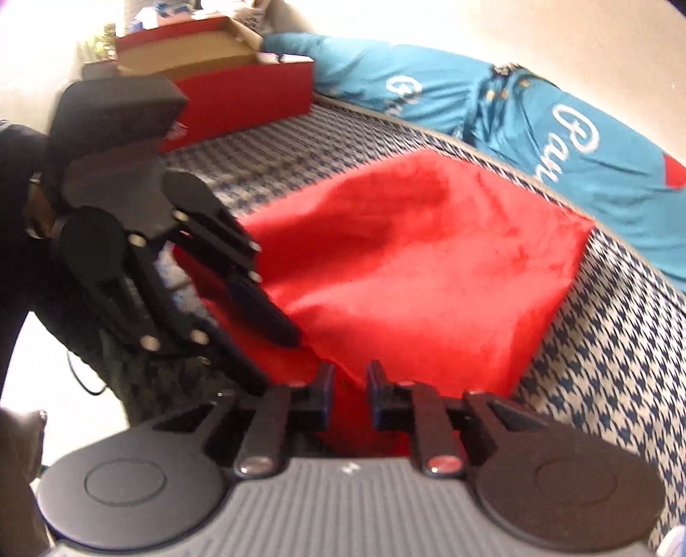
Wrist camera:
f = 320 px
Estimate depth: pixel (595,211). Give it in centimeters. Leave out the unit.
33.9
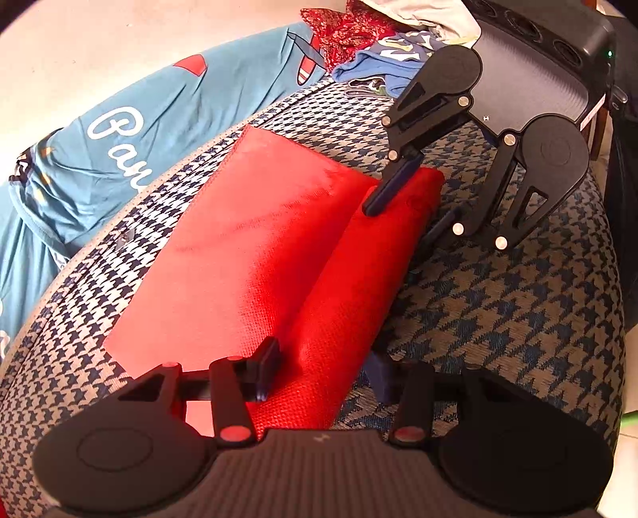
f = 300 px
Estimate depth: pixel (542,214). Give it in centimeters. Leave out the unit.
11.7
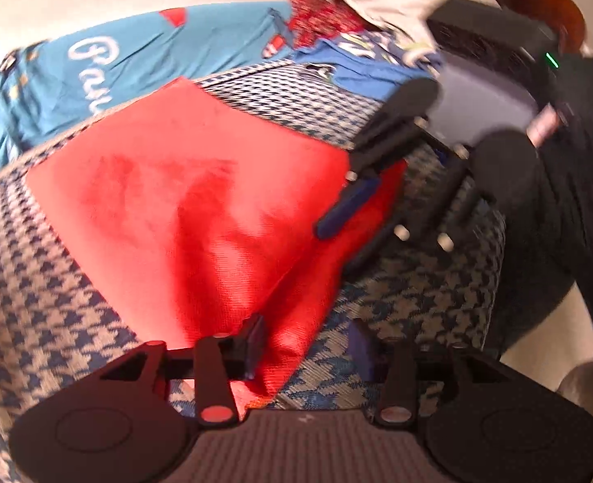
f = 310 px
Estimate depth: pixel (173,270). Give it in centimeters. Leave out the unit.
16.5
